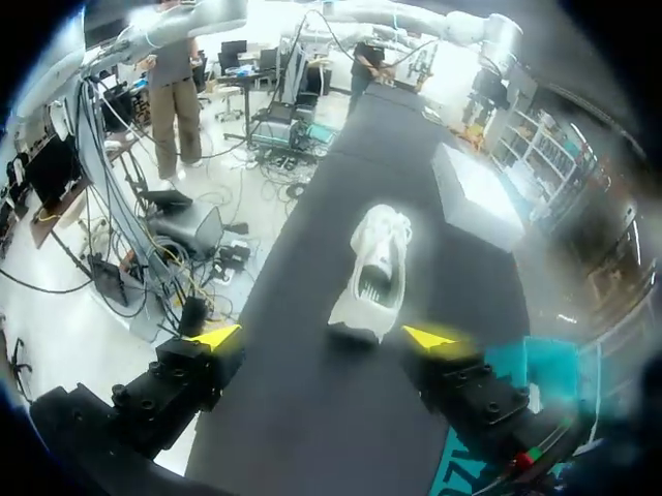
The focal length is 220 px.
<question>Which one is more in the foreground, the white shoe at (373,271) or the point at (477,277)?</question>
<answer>I'd say the white shoe at (373,271).</answer>
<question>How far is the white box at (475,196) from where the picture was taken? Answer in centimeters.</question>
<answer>It's roughly 48.0 centimeters from the lens.</answer>
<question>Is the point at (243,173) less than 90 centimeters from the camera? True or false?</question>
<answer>False</answer>
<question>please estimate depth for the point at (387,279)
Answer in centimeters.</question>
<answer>Looks like 31.6 centimeters.</answer>
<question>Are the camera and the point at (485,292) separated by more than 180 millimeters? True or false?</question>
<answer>True</answer>
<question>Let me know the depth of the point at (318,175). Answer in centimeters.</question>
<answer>Depth: 56.5 centimeters.</answer>
